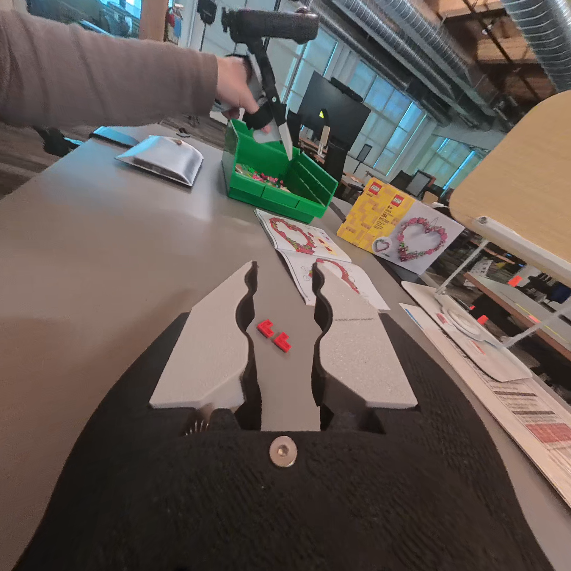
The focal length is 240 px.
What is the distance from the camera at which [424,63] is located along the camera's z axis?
472.3cm

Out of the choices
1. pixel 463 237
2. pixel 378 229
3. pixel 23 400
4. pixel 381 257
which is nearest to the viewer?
pixel 23 400

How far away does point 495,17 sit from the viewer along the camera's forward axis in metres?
3.670

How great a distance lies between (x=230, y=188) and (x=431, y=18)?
5.720 m

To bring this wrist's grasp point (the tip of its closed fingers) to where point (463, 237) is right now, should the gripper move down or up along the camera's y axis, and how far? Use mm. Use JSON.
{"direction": "up", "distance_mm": 721}

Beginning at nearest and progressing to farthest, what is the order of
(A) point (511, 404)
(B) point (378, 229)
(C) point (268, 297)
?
(C) point (268, 297)
(A) point (511, 404)
(B) point (378, 229)

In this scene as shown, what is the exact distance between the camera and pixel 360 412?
0.064 m

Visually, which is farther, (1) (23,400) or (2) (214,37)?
(2) (214,37)

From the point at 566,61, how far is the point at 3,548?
4.722 metres

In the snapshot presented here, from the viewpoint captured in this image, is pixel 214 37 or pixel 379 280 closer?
pixel 379 280

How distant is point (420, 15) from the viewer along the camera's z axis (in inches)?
144.47

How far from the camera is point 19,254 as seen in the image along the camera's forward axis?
0.604 feet

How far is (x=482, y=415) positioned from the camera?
0.275 metres

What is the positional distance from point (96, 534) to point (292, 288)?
0.278 metres

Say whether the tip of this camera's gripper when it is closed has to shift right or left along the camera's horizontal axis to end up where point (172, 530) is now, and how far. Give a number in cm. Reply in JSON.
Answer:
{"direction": "left", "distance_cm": 1.9}

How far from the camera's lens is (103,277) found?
0.200m

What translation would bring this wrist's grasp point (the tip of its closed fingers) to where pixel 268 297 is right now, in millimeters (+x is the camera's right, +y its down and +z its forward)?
(-19, 27, 122)

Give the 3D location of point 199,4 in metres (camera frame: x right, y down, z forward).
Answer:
(-1.336, -4.353, 3.705)

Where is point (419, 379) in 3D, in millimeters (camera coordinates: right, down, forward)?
(38, 27, 69)

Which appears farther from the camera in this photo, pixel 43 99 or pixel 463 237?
pixel 463 237

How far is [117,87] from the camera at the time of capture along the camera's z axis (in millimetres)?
313

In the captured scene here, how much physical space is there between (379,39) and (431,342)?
6.464 meters

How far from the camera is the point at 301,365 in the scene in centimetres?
21.8

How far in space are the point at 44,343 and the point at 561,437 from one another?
1.800ft

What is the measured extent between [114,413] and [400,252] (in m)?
0.607

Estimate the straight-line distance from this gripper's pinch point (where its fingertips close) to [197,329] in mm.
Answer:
79

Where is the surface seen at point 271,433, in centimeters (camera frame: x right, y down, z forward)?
(-0.3, 3.3, 5.3)
